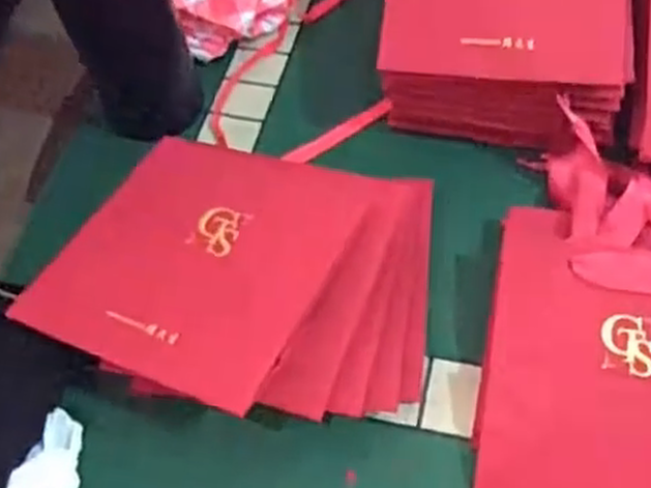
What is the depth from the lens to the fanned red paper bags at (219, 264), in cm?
44.6
